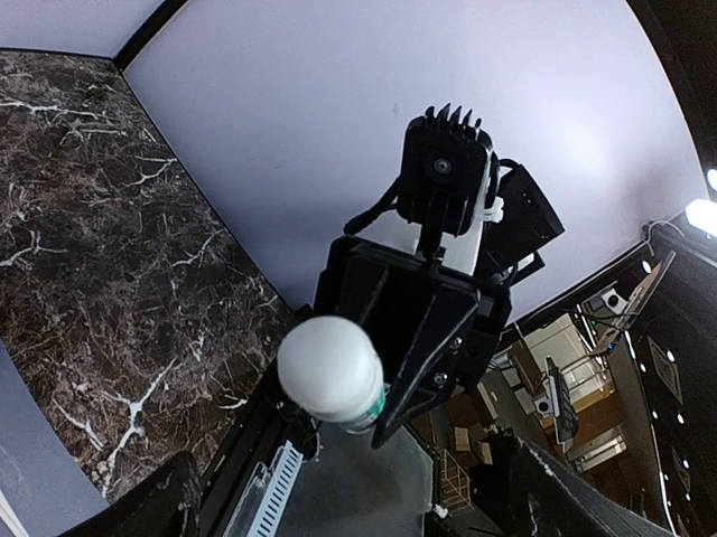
**Question:** Guess how far the point at <70, 48> is from the lens. A rough figure will do.
**Answer:** approximately 54 centimeters

**Question:** is the point at <52, 91> more distant from the lens than the point at <347, 206>
Reply YES or NO.
**Answer:** NO

**Question:** Who's closer to the camera, the point at <143, 503> or the point at <437, 368>?
**Answer:** the point at <143, 503>

**Question:** distance the point at <91, 152> and the point at <347, 206>
A rough figure will do.
**Answer:** approximately 48 centimeters

